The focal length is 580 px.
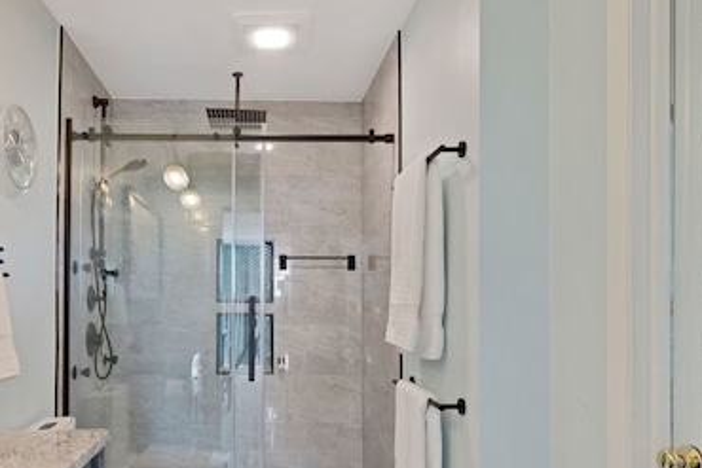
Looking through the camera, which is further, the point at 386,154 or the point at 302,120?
the point at 302,120

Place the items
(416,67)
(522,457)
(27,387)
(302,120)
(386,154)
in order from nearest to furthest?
(522,457), (27,387), (416,67), (386,154), (302,120)

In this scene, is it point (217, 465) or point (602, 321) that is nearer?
point (602, 321)

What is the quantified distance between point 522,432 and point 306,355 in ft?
6.29

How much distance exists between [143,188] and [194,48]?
71 cm

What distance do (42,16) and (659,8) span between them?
2145 millimetres

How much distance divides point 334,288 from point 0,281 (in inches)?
83.4

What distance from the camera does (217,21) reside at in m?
2.58

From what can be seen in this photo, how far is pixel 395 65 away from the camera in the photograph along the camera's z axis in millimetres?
2874

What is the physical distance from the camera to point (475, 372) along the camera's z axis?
70.4 inches

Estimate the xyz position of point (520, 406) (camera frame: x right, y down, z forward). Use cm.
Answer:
(48, 51, 176)

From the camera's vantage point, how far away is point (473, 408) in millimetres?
1784

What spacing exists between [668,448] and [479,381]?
59cm

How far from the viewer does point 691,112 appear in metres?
1.29

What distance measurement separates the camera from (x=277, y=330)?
11.5 ft

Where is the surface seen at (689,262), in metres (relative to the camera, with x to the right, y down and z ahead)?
(0.65, 0.06, 1.27)

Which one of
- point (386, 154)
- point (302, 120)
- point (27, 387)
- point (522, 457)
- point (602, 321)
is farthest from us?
point (302, 120)

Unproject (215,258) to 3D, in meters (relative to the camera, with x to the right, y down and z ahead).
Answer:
(-0.67, 0.12, 2.81)

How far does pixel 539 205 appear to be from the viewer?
184 cm

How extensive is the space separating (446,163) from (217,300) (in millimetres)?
1315

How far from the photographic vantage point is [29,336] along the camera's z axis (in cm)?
210

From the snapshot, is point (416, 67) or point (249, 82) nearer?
point (416, 67)

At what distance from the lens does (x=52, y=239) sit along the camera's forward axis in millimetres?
2405
